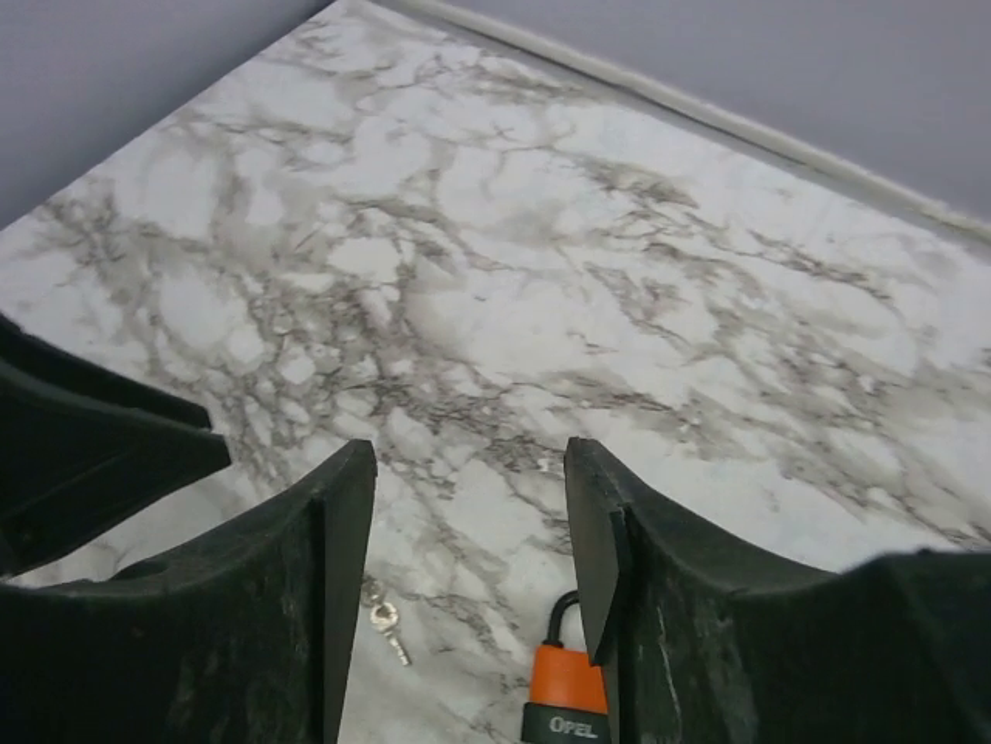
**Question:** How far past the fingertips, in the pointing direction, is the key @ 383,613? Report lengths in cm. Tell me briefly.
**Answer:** 2.7 cm forward.

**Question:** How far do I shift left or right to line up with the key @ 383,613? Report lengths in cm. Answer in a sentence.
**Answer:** I'd say 5.3 cm left.

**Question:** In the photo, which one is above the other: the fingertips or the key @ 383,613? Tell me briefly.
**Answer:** The fingertips appear above the key @ 383,613 in the photo.

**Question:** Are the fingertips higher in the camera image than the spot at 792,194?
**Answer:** No.

